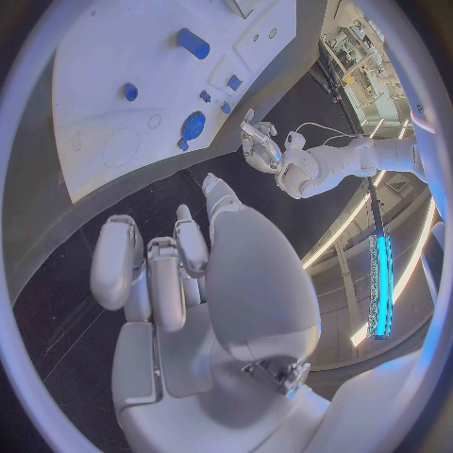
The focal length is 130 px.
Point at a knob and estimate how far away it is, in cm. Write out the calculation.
Pixel: (193, 125)
Endpoints: (181, 138), (204, 115)
Span in the image = √((204 - 181)² + (138 - 115)²) = 33 px
Actual span ≈ 6.4 cm
Distance from the camera = focal length · actual span / span in the image = 130 · 6.4 / 33 = 25.2 cm
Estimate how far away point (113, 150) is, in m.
0.14
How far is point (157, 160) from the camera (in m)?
0.25
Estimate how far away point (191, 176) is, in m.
1.05
